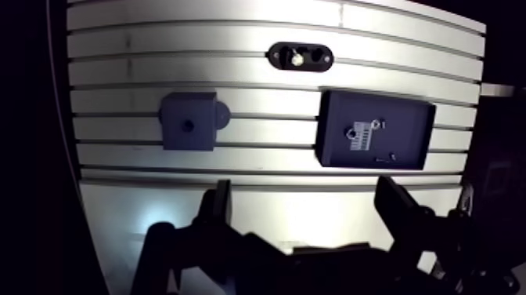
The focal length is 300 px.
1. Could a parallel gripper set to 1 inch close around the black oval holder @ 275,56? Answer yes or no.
No.
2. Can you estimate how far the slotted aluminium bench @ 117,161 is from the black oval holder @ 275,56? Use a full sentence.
A straight line from the black oval holder @ 275,56 to the slotted aluminium bench @ 117,161 would be 13.1 inches long.
